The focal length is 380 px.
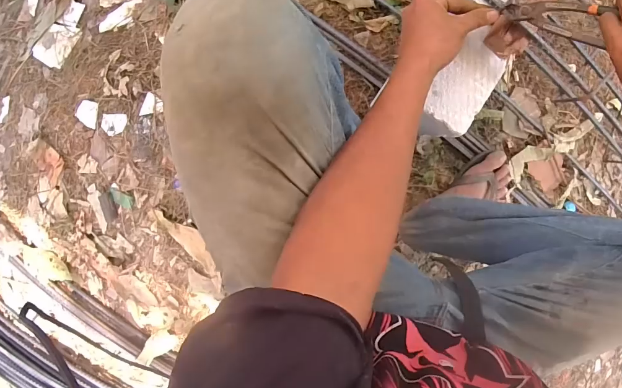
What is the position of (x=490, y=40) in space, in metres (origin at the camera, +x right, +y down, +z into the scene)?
(0.214, -0.204, 0.421)

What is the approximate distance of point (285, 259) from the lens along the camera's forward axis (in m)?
0.29

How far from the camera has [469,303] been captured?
38.6cm

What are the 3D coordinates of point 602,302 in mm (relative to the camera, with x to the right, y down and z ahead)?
(330, 121, 332)

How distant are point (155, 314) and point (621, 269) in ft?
2.58

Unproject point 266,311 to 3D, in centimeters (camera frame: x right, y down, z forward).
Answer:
(-2.8, 6.8, 21.7)

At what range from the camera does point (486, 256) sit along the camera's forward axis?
0.54m

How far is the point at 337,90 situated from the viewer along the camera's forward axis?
0.32 m

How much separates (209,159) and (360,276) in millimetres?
140

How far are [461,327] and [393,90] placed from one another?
26.4cm

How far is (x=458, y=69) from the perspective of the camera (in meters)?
0.45

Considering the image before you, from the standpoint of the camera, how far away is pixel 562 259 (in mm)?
395

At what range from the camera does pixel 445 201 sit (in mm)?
616

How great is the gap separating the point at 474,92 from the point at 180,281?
1.964 feet

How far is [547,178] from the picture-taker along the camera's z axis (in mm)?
699

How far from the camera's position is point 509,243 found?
0.50 m

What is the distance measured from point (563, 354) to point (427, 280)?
20.1cm

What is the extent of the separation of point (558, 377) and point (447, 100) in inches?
33.39
